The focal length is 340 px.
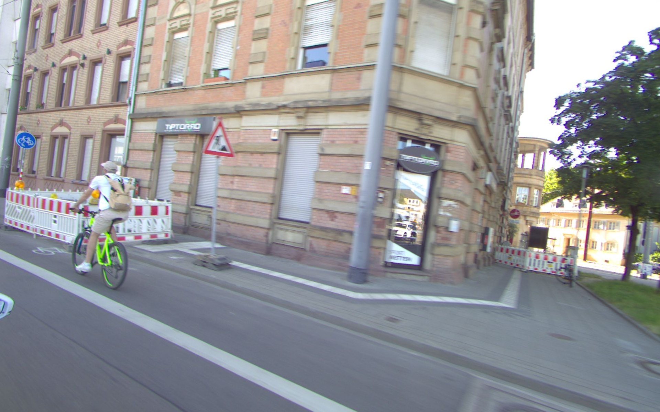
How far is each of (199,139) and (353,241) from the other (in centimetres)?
676

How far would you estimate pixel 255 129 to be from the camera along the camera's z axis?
9.84 m

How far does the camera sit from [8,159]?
17.4 metres

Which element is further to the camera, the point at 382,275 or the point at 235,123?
the point at 235,123

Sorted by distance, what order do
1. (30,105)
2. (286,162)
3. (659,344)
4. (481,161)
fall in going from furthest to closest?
(30,105)
(481,161)
(286,162)
(659,344)

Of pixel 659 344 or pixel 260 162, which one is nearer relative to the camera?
pixel 659 344

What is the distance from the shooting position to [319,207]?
8.51 metres

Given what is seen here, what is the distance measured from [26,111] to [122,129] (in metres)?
10.1

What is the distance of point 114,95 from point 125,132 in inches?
77.4

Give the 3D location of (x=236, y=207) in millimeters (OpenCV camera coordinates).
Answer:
(-2810, -229, 10029)

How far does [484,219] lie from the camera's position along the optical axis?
14.8m

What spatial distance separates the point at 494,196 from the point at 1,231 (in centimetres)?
1918

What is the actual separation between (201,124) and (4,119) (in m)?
18.0

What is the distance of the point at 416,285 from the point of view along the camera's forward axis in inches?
302

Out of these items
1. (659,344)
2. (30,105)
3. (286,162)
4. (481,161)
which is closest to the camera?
(659,344)

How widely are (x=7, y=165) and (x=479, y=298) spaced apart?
74.6 ft

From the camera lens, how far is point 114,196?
4.97 meters

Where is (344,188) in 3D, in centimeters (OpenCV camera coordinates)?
(32, -63, 828)

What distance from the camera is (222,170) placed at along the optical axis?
1052 cm

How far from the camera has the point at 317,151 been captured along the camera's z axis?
8639 millimetres

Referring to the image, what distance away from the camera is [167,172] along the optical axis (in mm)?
12461

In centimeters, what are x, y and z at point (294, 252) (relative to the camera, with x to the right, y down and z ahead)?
(-98, 96, 900)
